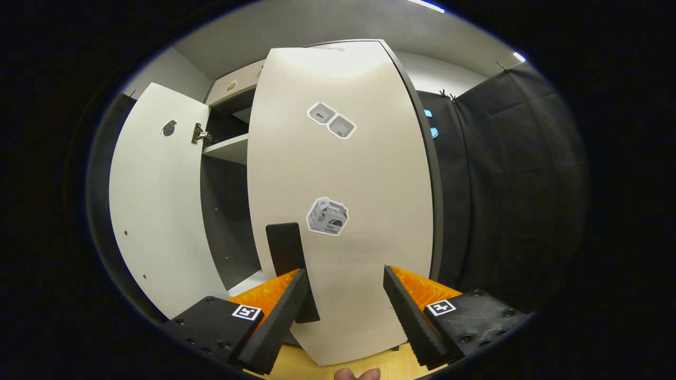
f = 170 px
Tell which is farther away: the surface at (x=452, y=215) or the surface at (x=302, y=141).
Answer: The surface at (x=452, y=215).
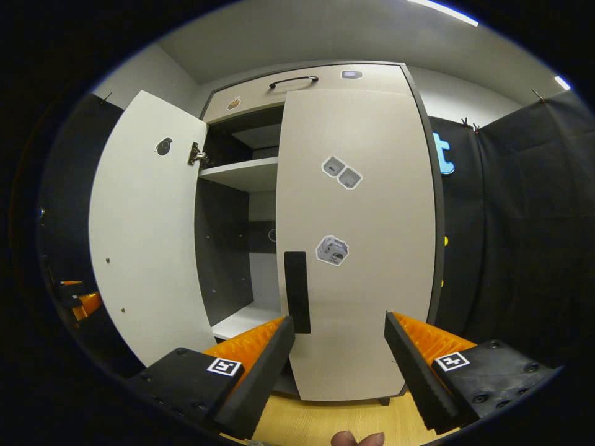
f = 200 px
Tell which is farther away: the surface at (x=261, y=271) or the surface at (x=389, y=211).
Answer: The surface at (x=261, y=271).
